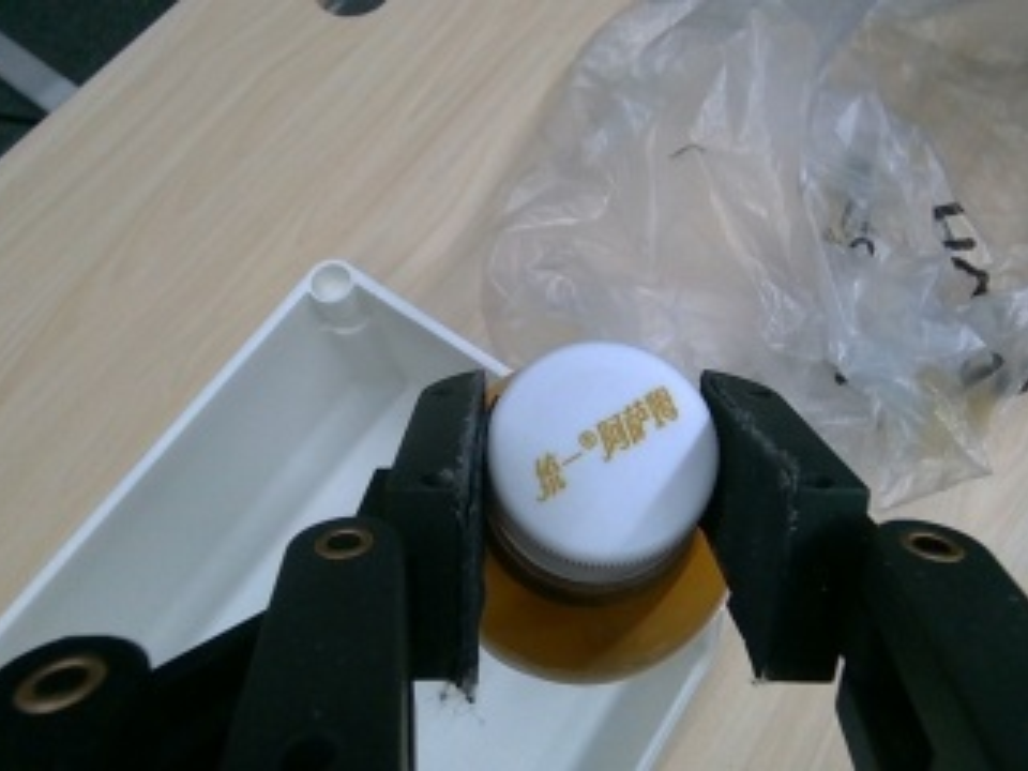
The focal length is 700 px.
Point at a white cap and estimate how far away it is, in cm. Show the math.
Position in the image: (602, 460)
Opposite edges: (603, 345), (603, 586)
Span in pixels = 586 - 345 = 241 px
Actual span ≈ 3.2 cm
Distance from the camera = focal length × actual span / span in pixels = 700 × 3.2 / 241 = 9.3 cm
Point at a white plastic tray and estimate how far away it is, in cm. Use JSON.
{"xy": [255, 470], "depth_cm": 30.4}
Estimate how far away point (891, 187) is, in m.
0.347
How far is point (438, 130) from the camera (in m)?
0.393
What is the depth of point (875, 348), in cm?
26.2
